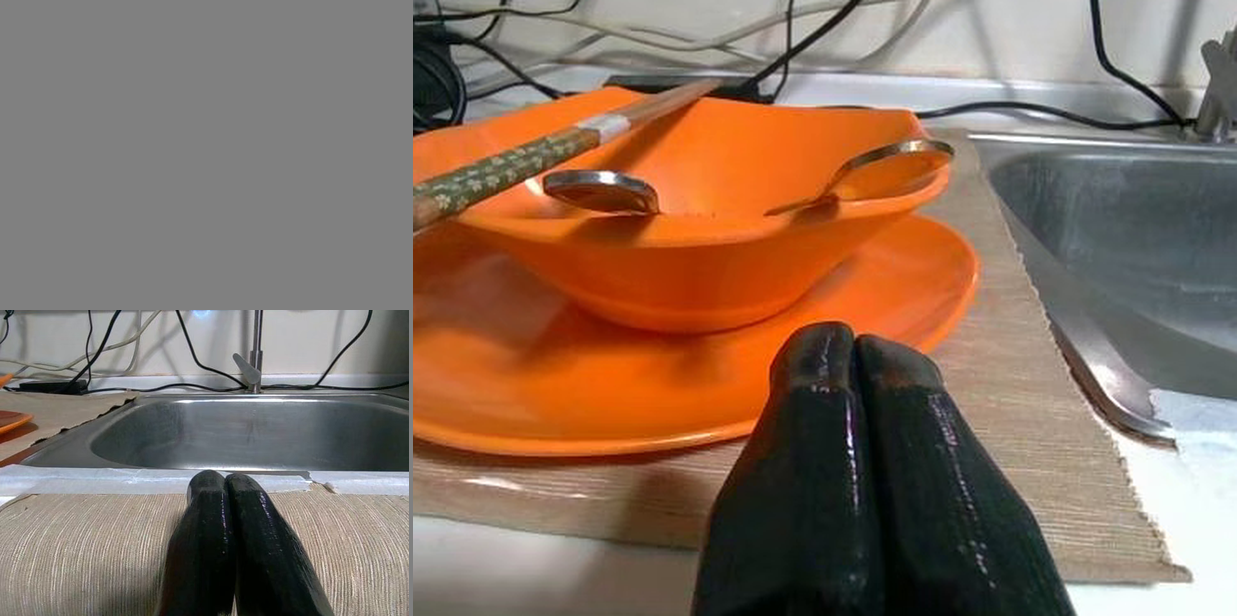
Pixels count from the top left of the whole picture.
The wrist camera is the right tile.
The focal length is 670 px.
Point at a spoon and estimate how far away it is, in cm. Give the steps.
Location: (600, 192)
Opposite edges: (598, 213), (601, 169)
Size in the image = sqrt((601 - 598)^2 + (213 - 169)^2) = 44 px
Physical size: about 1.1 cm
Depth = focal length * physical size / size in the image = 670 * 1.1 / 44 = 16.8 cm
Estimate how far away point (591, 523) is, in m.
0.154
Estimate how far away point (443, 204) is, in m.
0.157
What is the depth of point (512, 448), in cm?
15.8
